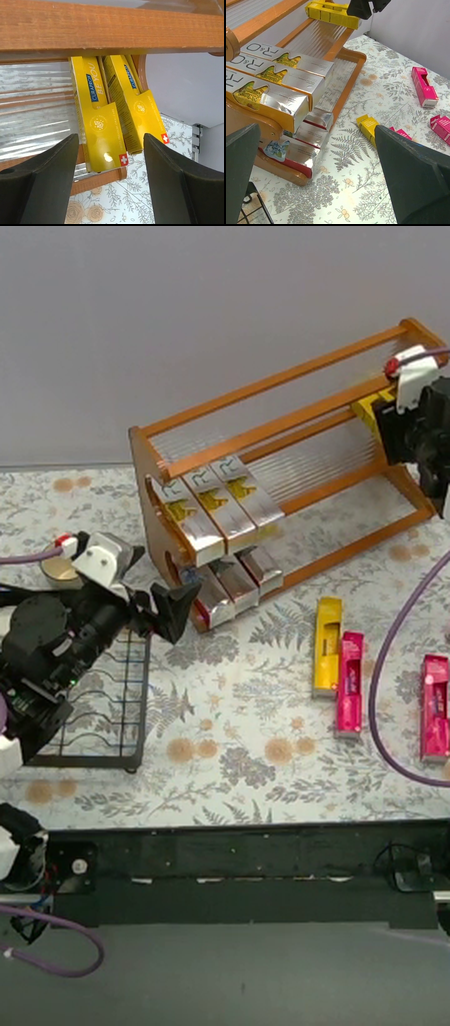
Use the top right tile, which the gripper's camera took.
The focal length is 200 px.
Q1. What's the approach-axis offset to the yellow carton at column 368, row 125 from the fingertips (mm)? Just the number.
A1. 181

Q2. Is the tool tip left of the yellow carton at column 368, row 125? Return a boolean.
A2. True

